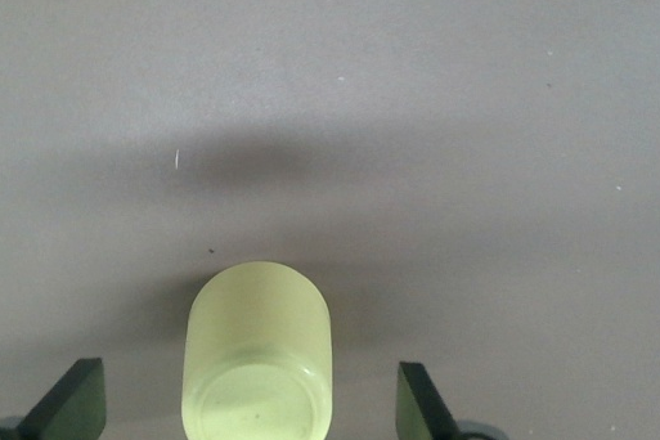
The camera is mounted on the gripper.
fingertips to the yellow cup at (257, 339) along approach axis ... 1.0 inches
